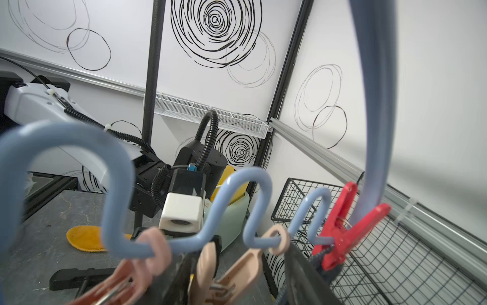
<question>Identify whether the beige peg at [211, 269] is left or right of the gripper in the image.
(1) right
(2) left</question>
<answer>2</answer>
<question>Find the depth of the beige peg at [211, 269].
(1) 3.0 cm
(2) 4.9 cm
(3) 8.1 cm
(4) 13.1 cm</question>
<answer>3</answer>
